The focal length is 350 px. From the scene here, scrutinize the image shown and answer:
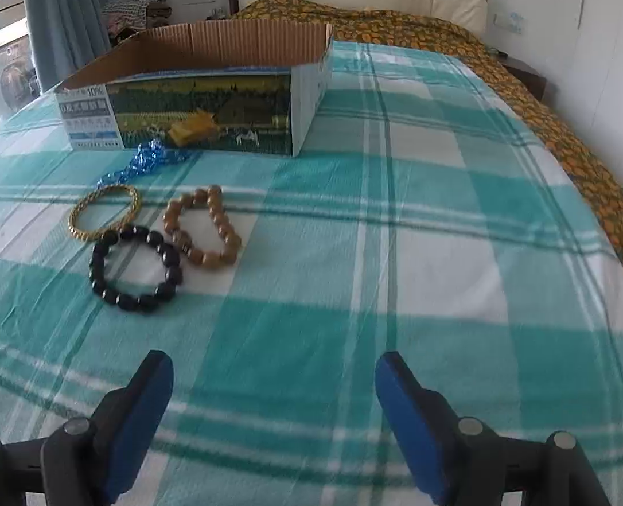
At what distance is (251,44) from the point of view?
406 millimetres

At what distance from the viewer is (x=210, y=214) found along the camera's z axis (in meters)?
0.245

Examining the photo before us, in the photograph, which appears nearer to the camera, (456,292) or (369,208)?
(456,292)

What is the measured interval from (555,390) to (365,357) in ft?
0.398

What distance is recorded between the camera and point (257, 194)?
0.888 feet

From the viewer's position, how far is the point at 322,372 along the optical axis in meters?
0.172

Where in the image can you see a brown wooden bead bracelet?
(210, 259)

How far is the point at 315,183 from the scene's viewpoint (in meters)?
0.283

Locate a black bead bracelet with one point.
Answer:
[130,302]

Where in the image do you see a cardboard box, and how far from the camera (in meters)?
[199, 110], 0.284 meters

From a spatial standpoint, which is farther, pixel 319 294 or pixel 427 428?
pixel 319 294

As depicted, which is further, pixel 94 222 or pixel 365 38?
pixel 365 38

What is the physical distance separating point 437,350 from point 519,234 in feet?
0.453

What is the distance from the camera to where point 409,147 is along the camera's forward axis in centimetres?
33.1

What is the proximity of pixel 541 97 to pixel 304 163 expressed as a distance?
254.0 cm

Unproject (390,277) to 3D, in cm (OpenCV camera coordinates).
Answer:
(5.0, 1.5, 21.7)

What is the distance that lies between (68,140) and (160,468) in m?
0.411

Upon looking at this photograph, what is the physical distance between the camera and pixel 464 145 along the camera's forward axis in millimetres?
343

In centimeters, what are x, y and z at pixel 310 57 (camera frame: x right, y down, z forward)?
(0.5, -25.5, 41.2)

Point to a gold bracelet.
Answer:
(81, 230)

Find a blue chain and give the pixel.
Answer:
[141, 164]

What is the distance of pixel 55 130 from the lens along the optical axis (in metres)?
0.381

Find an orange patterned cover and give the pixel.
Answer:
(551, 128)
